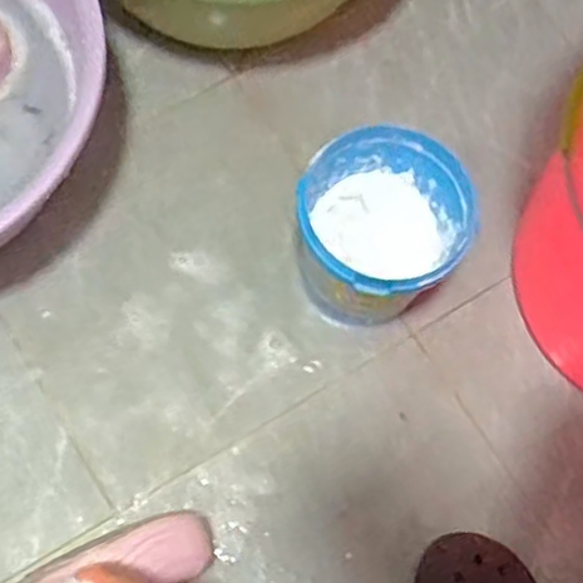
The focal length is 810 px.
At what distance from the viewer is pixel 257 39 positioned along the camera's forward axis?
2.615 feet

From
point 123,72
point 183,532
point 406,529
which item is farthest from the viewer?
point 123,72

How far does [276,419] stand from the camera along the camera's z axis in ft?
2.216

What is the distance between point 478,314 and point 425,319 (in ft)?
0.154

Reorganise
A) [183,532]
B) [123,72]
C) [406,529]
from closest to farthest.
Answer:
[183,532] → [406,529] → [123,72]

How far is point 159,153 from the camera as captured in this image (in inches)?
29.65

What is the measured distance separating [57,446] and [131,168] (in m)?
0.260

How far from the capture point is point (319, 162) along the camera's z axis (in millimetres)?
643

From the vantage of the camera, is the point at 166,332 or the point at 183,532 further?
the point at 166,332

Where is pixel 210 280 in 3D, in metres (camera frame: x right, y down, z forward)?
(-0.072, -0.009, 0.716)

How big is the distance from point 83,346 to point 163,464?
0.410 ft

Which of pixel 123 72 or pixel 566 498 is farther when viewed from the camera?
pixel 123 72

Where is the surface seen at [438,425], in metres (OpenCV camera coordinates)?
(0.125, 0.115, 0.691)

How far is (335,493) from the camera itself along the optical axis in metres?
0.658

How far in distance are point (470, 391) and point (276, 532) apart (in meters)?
0.209

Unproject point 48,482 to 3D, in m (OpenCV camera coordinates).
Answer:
(-0.199, 0.155, 0.636)

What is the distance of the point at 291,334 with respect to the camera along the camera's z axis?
0.705m

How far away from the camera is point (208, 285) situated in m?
0.714

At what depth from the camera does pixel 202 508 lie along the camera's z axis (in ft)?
2.105

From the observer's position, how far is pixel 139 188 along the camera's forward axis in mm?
737

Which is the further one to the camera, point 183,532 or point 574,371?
point 574,371

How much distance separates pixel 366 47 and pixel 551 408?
0.383m

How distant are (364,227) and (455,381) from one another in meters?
0.155
